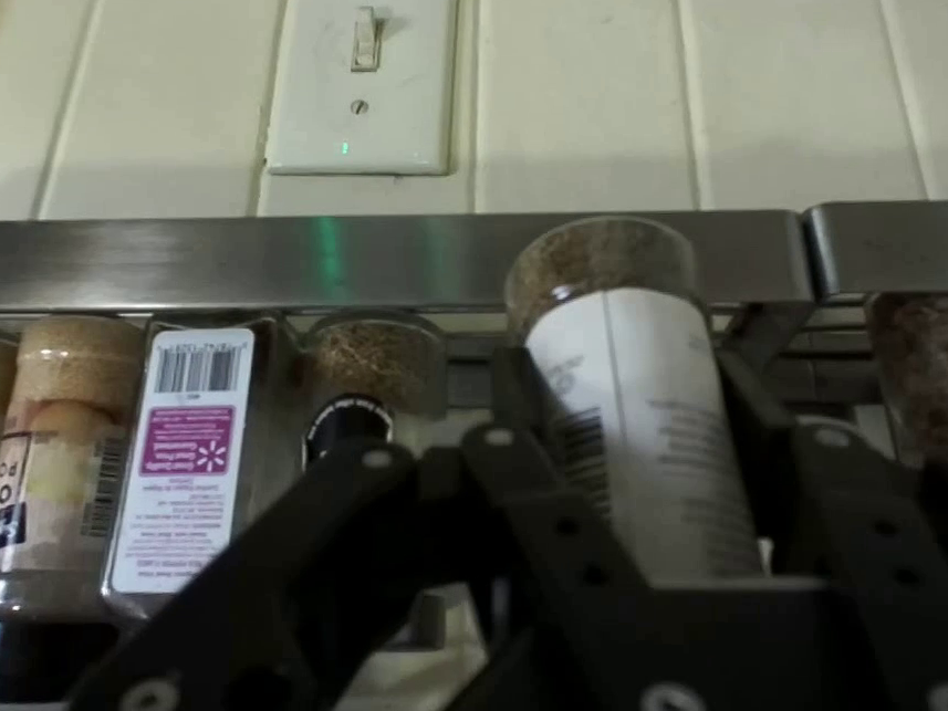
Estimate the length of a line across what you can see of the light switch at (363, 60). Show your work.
Physical span ~ 7.2 cm
Opposite edges: (278, 56), (452, 65)
Span in the image = sqrt((452 - 278)**2 + (65 - 56)**2) = 174 px
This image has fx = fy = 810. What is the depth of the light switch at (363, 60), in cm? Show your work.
Depth = focal length * physical span / span in the image = 810 * 7.2 / 174 = 33.5 cm
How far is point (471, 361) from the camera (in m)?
0.27
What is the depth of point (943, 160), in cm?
30.0
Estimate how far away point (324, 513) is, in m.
0.11
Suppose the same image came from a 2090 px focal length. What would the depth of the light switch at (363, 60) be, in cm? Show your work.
Depth = focal length * physical span / span in the image = 2090 * 7.2 / 174 = 86.5 cm
